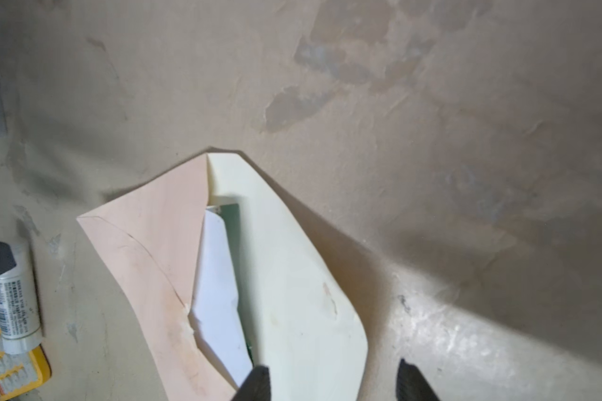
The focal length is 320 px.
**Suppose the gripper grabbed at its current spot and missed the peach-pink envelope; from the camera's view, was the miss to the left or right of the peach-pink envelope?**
Right.

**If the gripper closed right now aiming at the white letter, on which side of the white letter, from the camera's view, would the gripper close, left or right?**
Right.

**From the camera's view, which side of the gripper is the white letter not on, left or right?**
Right.

